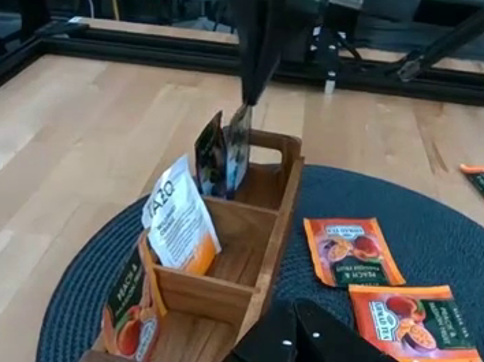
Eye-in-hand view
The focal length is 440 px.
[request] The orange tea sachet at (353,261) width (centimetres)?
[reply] Roughly 6.5 cm.
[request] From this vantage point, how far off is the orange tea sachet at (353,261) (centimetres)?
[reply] Roughly 34.8 cm.
